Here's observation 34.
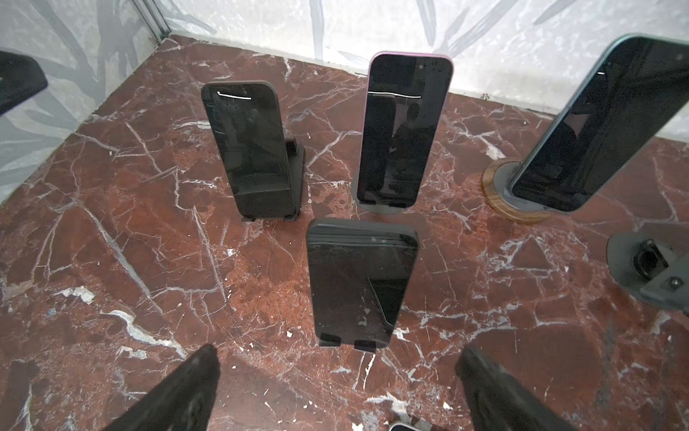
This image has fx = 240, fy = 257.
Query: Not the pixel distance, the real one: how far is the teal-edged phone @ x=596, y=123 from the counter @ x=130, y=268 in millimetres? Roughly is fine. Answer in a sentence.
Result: The Euclidean distance from the teal-edged phone @ x=596, y=123 to the counter @ x=130, y=268 measures 526 millimetres.
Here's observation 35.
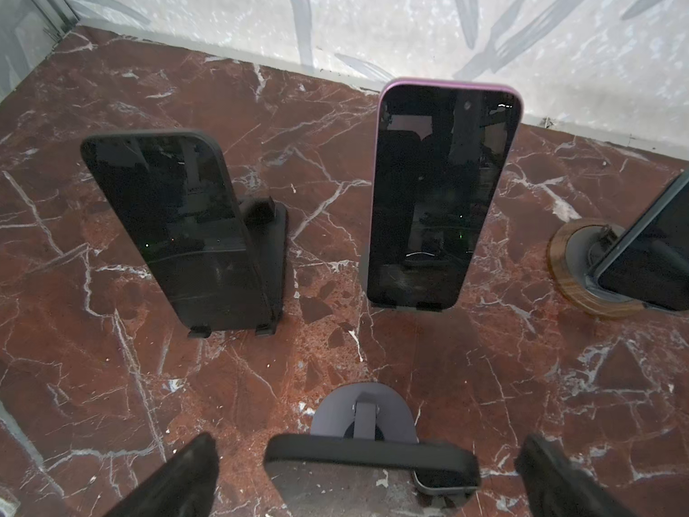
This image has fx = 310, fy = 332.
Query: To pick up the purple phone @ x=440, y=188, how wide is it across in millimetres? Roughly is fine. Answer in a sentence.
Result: The width of the purple phone @ x=440, y=188 is 69 millimetres.
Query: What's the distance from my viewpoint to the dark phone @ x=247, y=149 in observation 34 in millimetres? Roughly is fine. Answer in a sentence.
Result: The camera is separated from the dark phone @ x=247, y=149 in observation 34 by 256 millimetres.
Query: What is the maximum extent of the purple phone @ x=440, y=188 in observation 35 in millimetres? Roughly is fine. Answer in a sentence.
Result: The estimated length of the purple phone @ x=440, y=188 in observation 35 is 147 millimetres.
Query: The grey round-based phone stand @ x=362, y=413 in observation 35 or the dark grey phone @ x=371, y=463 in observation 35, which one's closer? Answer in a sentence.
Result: From the camera's viewpoint, the closer of the dark grey phone @ x=371, y=463 in observation 35 and the grey round-based phone stand @ x=362, y=413 in observation 35 is the dark grey phone.
